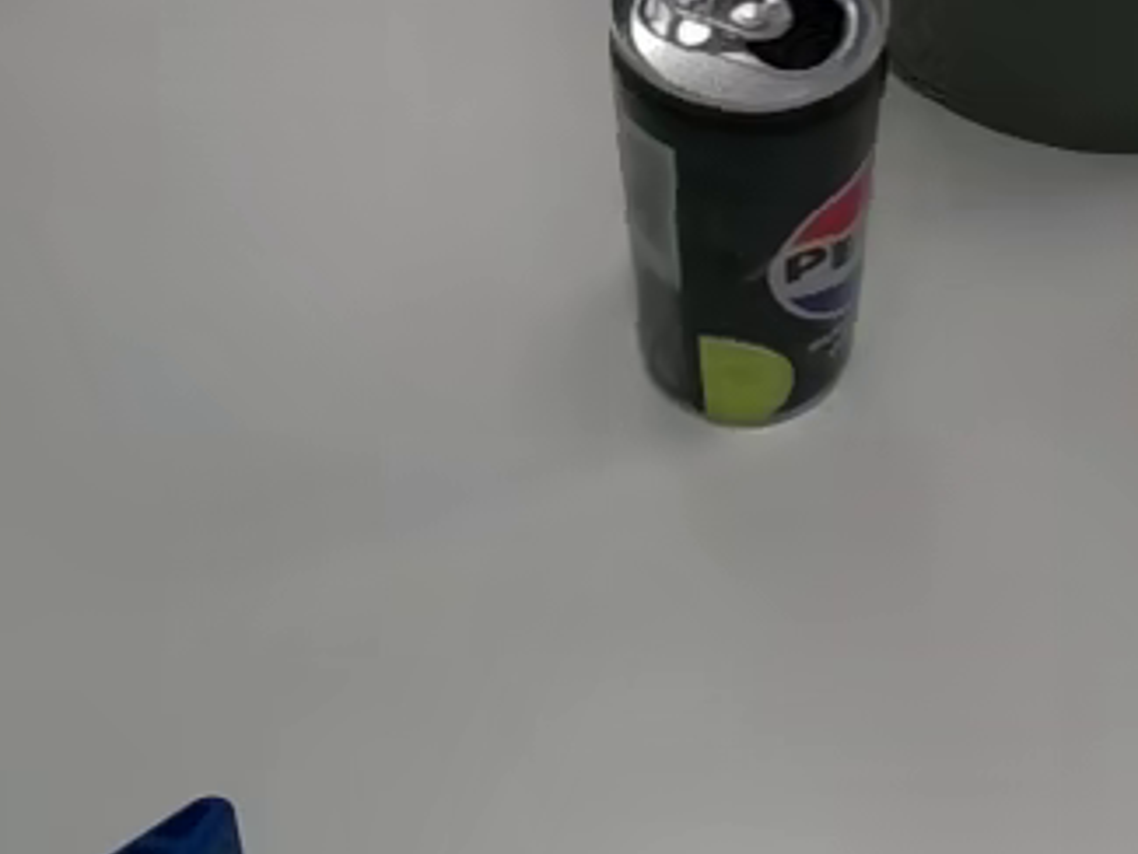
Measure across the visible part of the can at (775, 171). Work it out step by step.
True size ≈ 4.8 cm
Edge pixels: (625, 171), (870, 171)
Size in pixels = 870 - 625 = 245 px
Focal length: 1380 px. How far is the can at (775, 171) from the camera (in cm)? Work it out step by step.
Depth = focal length · true size / size in pixels = 1380 · 4.8 / 245 = 27.0 cm
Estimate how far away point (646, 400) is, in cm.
32.8
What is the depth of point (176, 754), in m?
0.280
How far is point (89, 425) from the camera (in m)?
0.321
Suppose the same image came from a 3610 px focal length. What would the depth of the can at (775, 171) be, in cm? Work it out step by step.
Depth = focal length · true size / size in pixels = 3610 · 4.8 / 245 = 70.7 cm
